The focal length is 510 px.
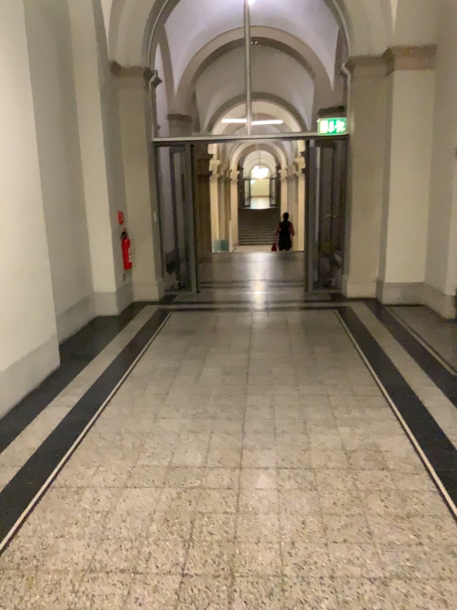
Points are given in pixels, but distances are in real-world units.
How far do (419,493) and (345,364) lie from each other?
1829mm

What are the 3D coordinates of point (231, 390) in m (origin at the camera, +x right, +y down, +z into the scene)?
(0.03, 0.70, 3.87)

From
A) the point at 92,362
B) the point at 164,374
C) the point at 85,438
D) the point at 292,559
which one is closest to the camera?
the point at 292,559

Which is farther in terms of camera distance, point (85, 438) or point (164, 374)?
point (164, 374)

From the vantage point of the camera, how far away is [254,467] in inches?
111

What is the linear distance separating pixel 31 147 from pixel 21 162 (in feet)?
0.52

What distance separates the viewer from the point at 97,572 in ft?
6.84

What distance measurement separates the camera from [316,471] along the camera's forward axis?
9.04ft

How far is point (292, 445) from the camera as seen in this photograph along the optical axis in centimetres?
304

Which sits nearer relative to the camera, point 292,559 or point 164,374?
point 292,559

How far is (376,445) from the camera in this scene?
9.85 ft

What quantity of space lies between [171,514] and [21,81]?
10.4ft

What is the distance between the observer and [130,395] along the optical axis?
12.5 ft

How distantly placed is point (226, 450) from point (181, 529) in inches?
28.7

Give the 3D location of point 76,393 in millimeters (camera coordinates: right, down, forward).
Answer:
(-1152, 721, 3896)

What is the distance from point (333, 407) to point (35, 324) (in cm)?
235

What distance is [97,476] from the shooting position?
2.76 meters

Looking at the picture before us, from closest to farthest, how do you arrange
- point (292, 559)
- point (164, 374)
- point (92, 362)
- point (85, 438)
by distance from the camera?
point (292, 559)
point (85, 438)
point (164, 374)
point (92, 362)

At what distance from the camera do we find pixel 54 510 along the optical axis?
2.49m

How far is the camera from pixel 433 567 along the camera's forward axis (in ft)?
6.74

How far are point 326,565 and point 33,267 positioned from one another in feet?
9.80

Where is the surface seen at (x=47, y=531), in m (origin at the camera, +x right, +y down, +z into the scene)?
(-0.82, 1.06, 2.34)
